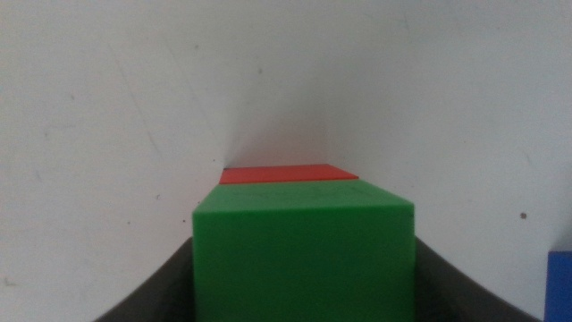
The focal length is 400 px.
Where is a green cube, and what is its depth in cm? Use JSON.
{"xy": [304, 255], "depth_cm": 9.4}
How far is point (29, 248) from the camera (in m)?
0.178
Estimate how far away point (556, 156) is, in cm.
20.9
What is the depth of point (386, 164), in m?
0.202
